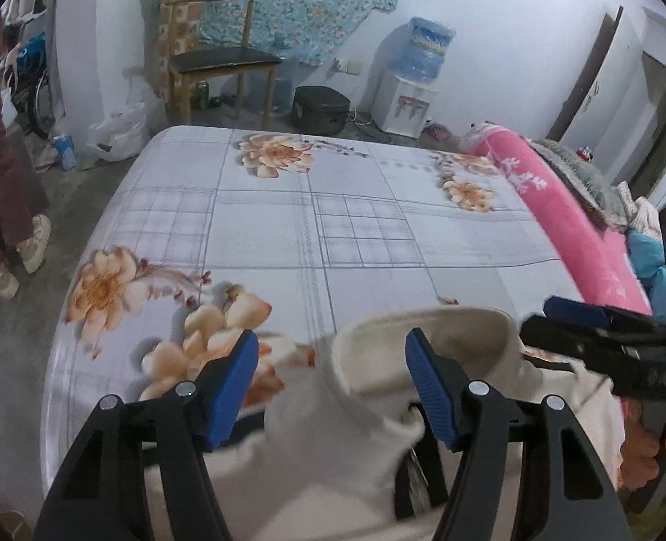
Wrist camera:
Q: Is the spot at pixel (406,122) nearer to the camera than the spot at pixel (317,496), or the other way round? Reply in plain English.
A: Of the spot at pixel (317,496) and the spot at pixel (406,122), the camera is closer to the spot at pixel (317,496).
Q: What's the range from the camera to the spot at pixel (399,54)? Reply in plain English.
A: Seen from the camera, the spot at pixel (399,54) lies at a depth of 1.24 m.
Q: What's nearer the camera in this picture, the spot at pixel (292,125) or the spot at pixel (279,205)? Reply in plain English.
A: In this photo, of the spot at pixel (292,125) and the spot at pixel (279,205), the one closer to the camera is the spot at pixel (279,205).
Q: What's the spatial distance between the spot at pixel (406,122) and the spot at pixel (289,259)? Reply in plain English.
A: distance from the spot at pixel (406,122) to the spot at pixel (289,259) is roughly 1.58 m
